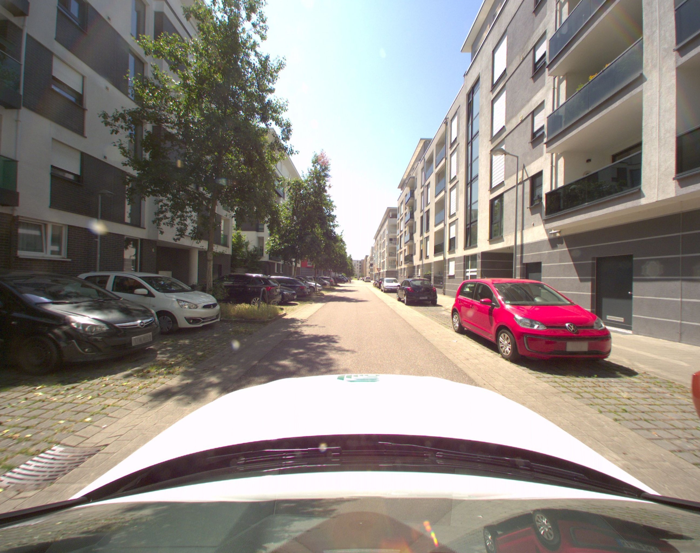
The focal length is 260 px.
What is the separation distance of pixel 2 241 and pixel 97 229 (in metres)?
2.83

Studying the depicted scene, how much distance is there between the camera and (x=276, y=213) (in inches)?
429

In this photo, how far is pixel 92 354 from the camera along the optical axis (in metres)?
3.94

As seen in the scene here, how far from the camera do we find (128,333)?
172 inches

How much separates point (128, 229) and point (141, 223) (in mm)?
1013

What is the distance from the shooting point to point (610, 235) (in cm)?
776

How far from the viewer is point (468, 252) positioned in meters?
17.6

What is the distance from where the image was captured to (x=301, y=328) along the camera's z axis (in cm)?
758

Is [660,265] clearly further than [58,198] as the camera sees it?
No

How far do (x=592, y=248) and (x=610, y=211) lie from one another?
1.54m

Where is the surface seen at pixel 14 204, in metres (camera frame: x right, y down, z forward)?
(-9.94, -2.04, 7.64)

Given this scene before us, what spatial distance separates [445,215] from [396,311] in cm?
1395

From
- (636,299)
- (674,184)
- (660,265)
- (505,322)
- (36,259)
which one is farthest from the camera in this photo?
(36,259)

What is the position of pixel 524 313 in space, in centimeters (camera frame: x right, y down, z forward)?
(296, 67, 458)

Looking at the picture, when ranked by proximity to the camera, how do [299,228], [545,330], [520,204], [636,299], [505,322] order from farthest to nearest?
[299,228] → [520,204] → [636,299] → [505,322] → [545,330]

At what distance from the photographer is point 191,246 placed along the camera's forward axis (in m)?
16.0

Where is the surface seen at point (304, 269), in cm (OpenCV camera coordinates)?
(-1234, -125, 6426)

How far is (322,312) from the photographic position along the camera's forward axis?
437 inches

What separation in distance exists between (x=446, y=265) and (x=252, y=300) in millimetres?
16104

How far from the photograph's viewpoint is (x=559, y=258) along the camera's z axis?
967cm

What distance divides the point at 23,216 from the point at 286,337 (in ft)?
31.2

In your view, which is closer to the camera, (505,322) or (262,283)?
(505,322)

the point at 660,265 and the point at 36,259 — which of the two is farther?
the point at 36,259
